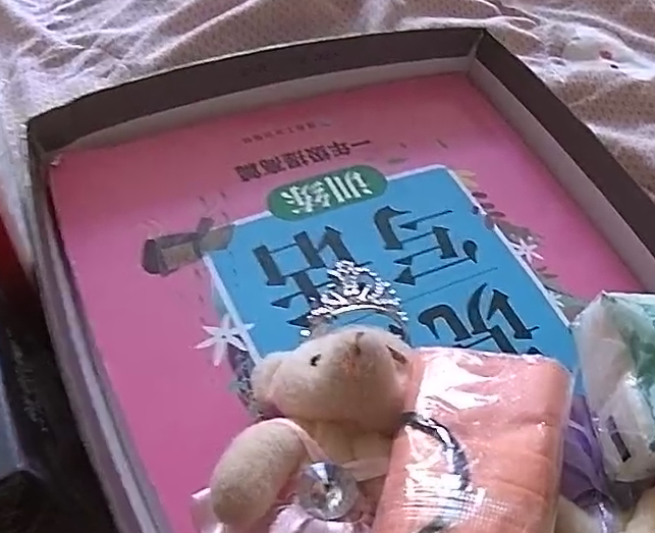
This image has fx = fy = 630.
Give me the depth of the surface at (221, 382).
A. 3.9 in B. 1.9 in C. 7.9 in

C. 7.9 in

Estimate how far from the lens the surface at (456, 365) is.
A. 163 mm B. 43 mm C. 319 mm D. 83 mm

A. 163 mm

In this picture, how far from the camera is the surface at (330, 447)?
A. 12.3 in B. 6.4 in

B. 6.4 in

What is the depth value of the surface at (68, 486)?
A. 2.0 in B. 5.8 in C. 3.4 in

B. 5.8 in

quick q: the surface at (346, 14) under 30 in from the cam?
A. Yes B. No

A. Yes

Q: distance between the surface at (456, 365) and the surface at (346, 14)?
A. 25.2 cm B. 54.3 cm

A. 25.2 cm

